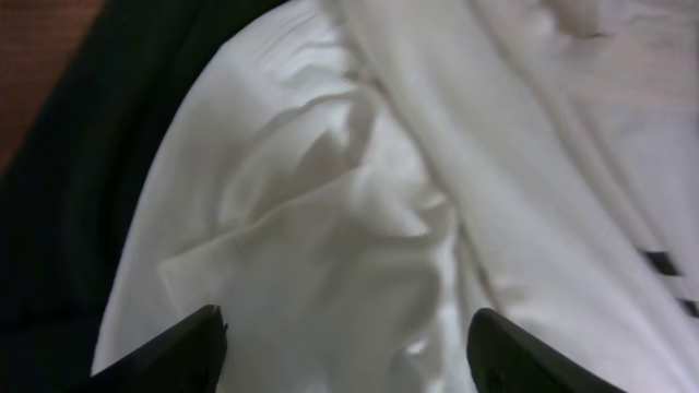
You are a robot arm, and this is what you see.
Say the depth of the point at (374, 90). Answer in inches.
I'd say 5.2 in.
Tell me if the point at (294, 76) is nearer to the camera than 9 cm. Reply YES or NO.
NO
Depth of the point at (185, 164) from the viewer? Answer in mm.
The depth is 109 mm.
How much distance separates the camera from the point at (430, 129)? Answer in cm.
12.9 cm or so.
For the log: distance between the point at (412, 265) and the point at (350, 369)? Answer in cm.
3.8 cm or so.
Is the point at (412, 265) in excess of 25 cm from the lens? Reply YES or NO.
NO
